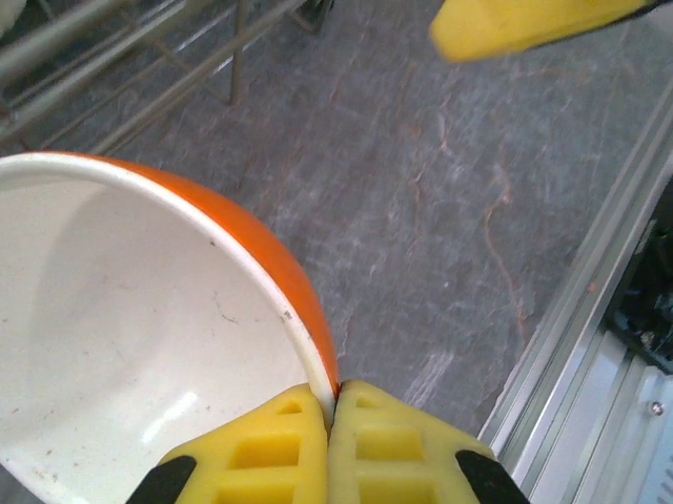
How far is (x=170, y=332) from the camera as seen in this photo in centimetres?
13.5

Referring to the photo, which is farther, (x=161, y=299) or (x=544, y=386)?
(x=544, y=386)

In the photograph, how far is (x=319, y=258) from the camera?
28.0 cm

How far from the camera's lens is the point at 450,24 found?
0.146 m

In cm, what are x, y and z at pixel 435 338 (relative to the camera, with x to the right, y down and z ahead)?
(7.2, 5.9, 28.6)

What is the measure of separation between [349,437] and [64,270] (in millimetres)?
99

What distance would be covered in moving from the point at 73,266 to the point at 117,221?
0.022 metres

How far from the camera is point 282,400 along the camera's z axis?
0.081 m

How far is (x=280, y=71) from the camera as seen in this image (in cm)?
31.5

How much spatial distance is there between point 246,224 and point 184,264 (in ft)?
0.141

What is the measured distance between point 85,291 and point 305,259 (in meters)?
0.162

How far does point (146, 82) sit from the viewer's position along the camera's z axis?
0.930 feet

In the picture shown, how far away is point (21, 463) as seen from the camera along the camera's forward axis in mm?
117

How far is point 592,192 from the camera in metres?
0.366

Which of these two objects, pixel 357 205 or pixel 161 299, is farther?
pixel 357 205

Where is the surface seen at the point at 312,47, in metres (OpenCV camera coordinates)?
(-0.015, -0.164, 0.329)

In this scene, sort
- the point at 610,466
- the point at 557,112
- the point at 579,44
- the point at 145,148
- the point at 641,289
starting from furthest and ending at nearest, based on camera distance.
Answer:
the point at 579,44 → the point at 557,112 → the point at 641,289 → the point at 610,466 → the point at 145,148

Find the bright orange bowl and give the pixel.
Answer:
(300, 284)
